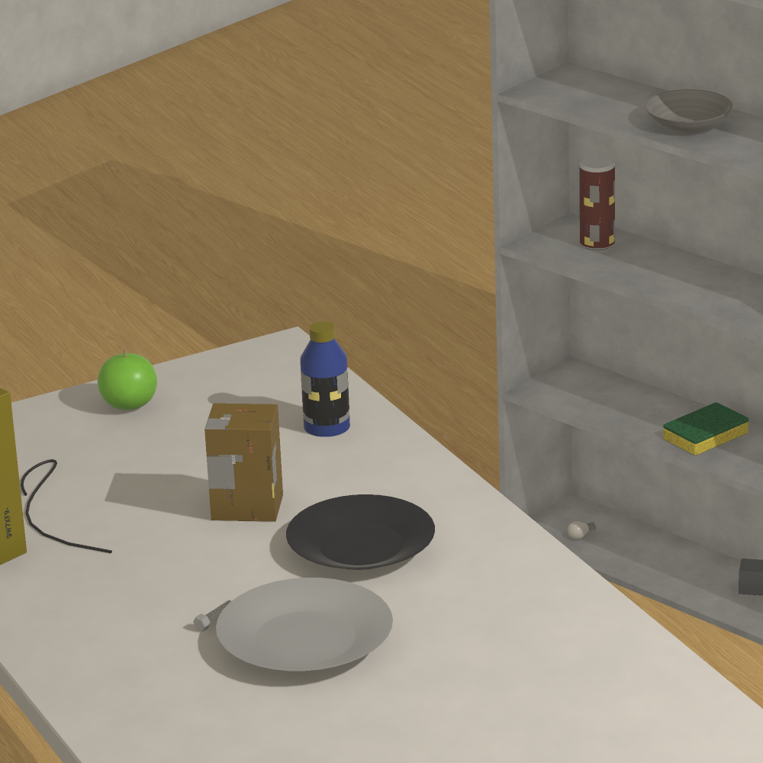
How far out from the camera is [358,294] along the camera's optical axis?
219.73 inches

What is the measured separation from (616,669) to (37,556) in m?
0.683

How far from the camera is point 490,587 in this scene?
10.684 feet

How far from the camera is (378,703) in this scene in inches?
120.52

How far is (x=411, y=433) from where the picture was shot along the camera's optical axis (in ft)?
11.743

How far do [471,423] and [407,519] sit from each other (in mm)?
1749

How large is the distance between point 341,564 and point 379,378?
78.22 inches

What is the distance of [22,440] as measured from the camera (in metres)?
3.598

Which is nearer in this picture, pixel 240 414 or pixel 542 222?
pixel 240 414

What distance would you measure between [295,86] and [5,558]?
10.860 ft

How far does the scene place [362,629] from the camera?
3.175 m

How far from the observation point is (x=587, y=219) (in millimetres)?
4485

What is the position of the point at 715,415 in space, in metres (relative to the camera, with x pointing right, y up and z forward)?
(0.501, -0.051, 4.498)

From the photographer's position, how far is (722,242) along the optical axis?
443.8 cm

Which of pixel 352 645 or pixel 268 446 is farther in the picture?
pixel 268 446

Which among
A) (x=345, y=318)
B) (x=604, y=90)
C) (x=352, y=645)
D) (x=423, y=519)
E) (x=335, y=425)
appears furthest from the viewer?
(x=345, y=318)

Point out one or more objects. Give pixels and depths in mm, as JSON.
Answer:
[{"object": "bolt", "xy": [208, 618], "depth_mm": 3201}, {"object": "bottle", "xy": [324, 383], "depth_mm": 3545}]

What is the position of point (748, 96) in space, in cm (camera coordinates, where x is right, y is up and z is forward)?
(52.7, 40.9, 430.2)
